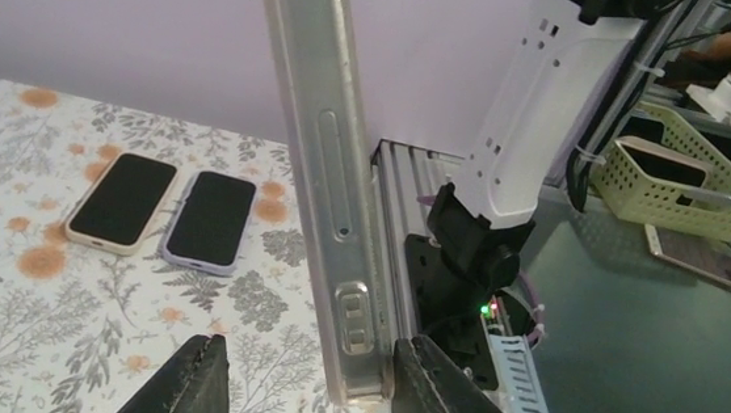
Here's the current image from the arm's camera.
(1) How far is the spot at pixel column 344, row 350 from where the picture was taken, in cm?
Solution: 9.4
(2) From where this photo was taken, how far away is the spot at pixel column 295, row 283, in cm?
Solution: 58.6
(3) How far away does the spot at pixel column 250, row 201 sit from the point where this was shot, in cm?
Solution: 64.2
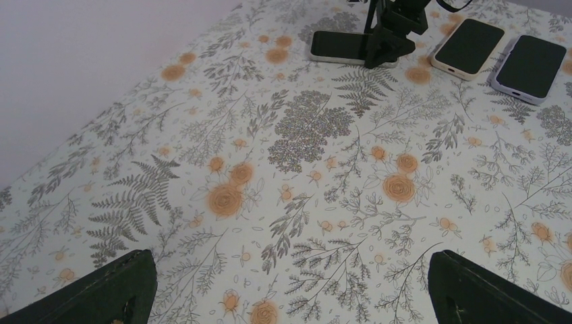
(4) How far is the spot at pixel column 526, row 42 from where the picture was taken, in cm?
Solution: 48.8
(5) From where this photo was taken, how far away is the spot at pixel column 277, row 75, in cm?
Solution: 48.5
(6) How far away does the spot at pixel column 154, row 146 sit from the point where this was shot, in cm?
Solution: 41.7
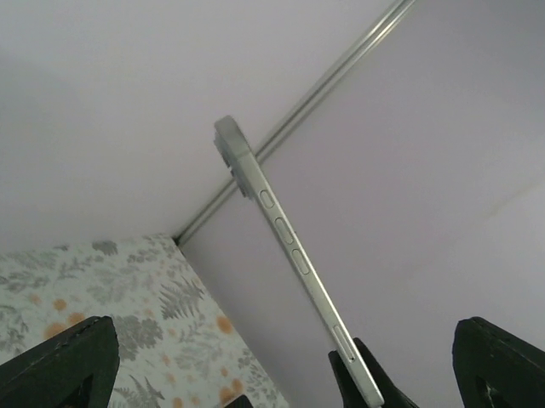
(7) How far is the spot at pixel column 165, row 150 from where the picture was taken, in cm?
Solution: 64.9
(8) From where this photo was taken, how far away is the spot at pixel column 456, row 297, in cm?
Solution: 72.4
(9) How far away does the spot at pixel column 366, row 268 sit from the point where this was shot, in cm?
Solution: 79.6
